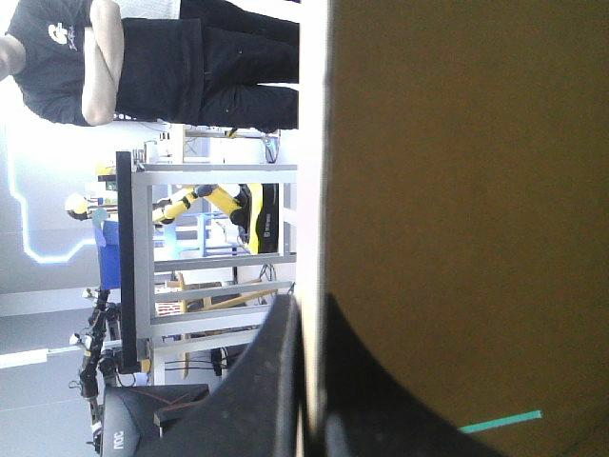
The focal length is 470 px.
Checking: how far is the surface at (288, 321) from my camera right now (m)? Round it. -> 0.1 m
Checking: how far is the surface at (120, 415) from my camera right now (m)? Round it. -> 1.5 m
Checking: how far is the surface at (74, 160) from my camera right now (m)? Round it. -> 4.3 m
Checking: how far is the surface at (268, 61) from my camera right now (m)? Round it. -> 1.7 m
